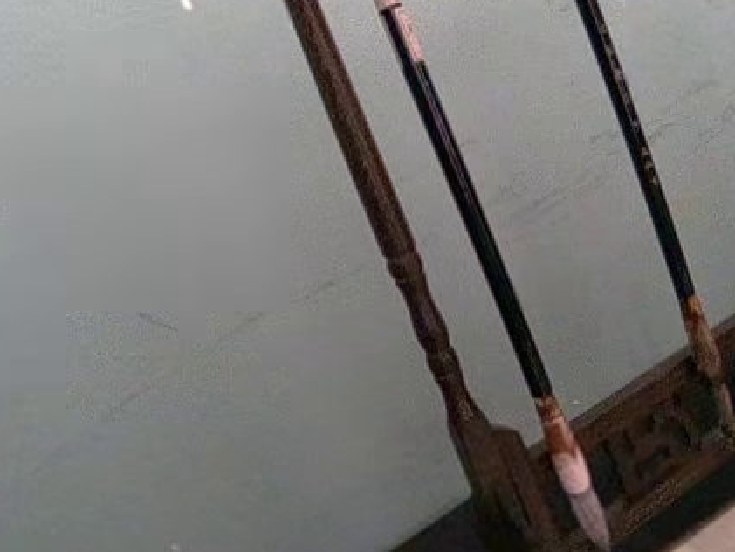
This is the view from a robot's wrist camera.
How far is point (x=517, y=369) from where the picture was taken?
462 mm.
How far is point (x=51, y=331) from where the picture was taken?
377 mm.
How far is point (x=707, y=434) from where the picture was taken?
298 mm.
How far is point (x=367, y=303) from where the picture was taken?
426 mm.
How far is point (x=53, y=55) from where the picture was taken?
355 mm.
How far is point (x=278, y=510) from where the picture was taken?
430 mm.
